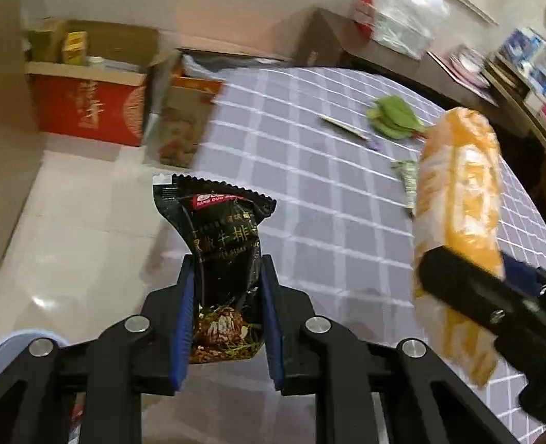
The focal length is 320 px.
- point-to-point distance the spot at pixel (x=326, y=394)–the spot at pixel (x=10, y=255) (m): 1.040
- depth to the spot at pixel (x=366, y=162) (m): 0.300
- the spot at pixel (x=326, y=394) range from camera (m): 0.068
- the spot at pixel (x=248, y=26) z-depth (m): 0.996
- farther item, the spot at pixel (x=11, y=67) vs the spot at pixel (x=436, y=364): spot at pixel (x=11, y=67)
